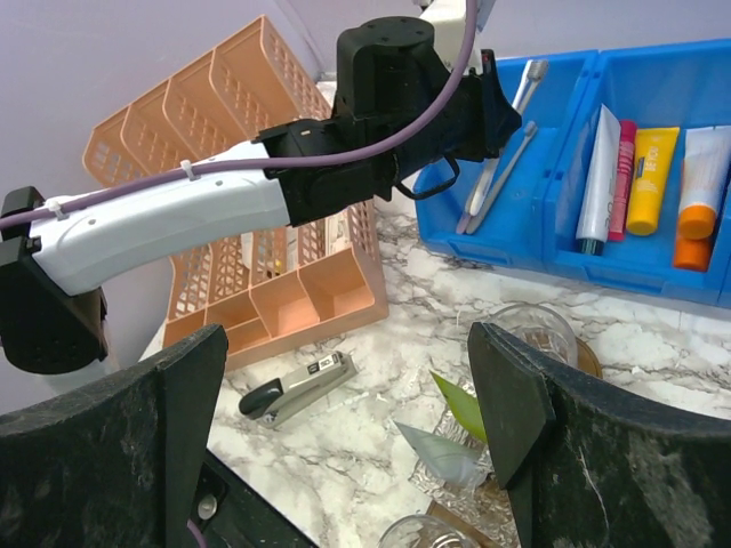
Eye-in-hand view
Of the spot at <543, 344> and the spot at <295, 340>, the more distant from the viewpoint is the spot at <295, 340>.
Between the spot at <213, 389> and the spot at <599, 305>, the one lying at greater depth is the spot at <599, 305>.
Between the spot at <402, 74> and the spot at <340, 436>, the nearer to the camera turns out to be the spot at <402, 74>.
The spot at <408, 203> appears at a camera distance of 67 cm.
